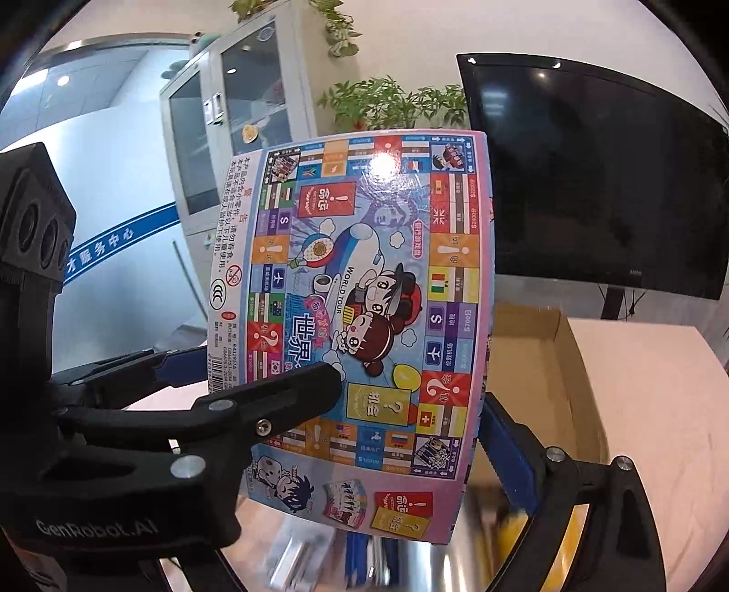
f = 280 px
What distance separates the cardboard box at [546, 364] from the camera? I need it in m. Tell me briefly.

I'd say 0.444 m.

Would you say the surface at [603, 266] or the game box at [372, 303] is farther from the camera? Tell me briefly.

The surface at [603, 266] is further.

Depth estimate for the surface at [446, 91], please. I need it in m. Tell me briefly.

Depth: 0.733 m.

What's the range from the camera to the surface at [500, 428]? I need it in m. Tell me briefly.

0.082 m.

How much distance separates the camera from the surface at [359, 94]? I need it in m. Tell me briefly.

Estimated at 0.791 m.

